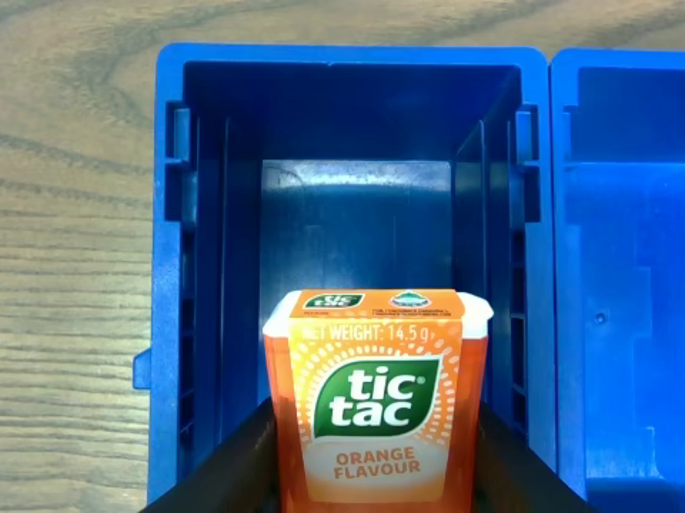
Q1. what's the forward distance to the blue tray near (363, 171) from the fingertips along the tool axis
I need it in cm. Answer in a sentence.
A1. Only counting the approach direction, the blue tray near (363, 171) is forward of the fingertip plane by 11.9 cm.

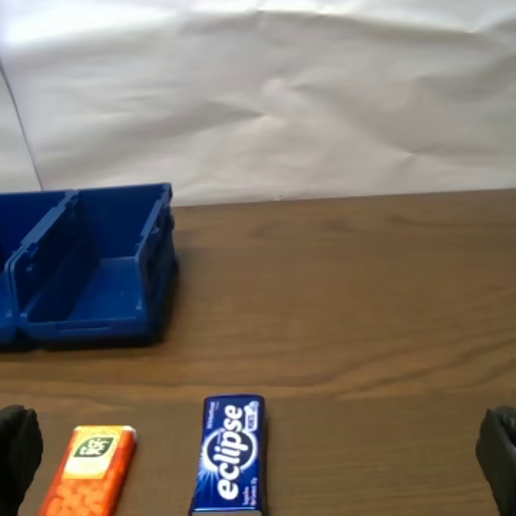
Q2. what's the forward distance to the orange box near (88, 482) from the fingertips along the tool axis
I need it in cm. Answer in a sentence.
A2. Only counting the approach direction, the orange box near (88, 482) is forward of the fingertip plane by 9.5 cm.

